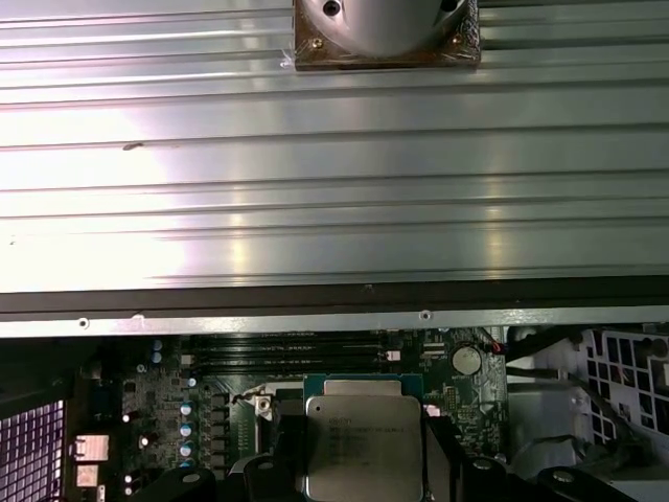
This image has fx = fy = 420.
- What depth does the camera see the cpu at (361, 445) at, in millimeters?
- ~151 mm
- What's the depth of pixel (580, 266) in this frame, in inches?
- ~13.3 in
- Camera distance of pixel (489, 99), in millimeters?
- ~352 mm
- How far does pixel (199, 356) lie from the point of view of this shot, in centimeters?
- ~30.3 cm
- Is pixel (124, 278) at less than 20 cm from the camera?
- no
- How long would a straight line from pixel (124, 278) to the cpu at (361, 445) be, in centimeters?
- ~27.7 cm
